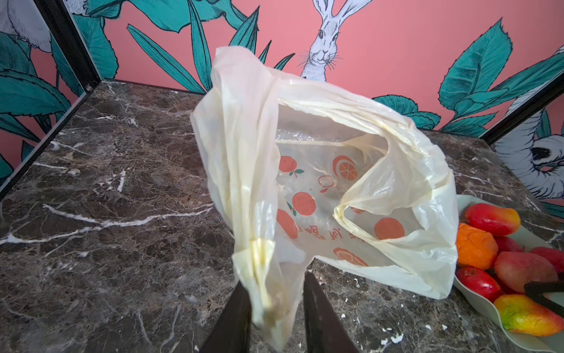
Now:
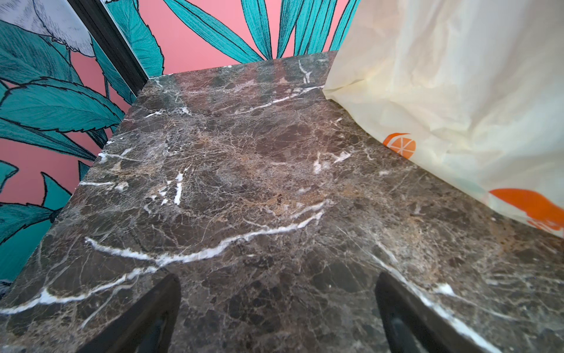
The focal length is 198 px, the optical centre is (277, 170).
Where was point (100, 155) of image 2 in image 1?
[52, 143]
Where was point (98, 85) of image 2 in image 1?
[50, 77]
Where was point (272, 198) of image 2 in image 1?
[184, 196]
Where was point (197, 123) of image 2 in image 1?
[142, 135]
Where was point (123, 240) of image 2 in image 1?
[76, 209]
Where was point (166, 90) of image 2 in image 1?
[118, 98]
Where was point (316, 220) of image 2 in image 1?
[206, 212]
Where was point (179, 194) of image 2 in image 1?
[121, 185]
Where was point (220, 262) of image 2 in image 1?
[145, 228]
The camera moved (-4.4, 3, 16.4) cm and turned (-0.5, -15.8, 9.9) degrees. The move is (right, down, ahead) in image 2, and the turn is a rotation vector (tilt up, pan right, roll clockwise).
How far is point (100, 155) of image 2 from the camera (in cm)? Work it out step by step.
Same point in image 1: (52, 143)
Lens distortion: small
Without the rotation = (52, 143) rotated by (0.5, 15.8, -9.9) degrees = (148, 174)
Disparity in x = 148 - 100 = 48 px
Pixels from centre = 148 - 277 = -129 px
Depth = (focal length * move right - pixels from centre * move ahead) / disparity = (198 * (-4.4) - (-129) * 16.4) / 48 = (-871.2 - (-2115.6)) / 48 = 1244.4 / 48 = 25.9 cm
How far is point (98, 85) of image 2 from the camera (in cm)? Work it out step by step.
Same point in image 1: (50, 77)
Lens distortion: small
Without the rotation = (50, 77) rotated by (0.5, 15.8, -9.9) degrees = (138, 123)
Disparity in x = 138 - 98 = 40 px
Pixels from centre = 138 - 277 = -139 px
Depth = (focal length * move right - pixels from centre * move ahead) / disparity = (198 * (-4.4) - (-139) * 16.4) / 40 = (-871.2 - (-2279.6)) / 40 = 1408.4 / 40 = 35.2 cm
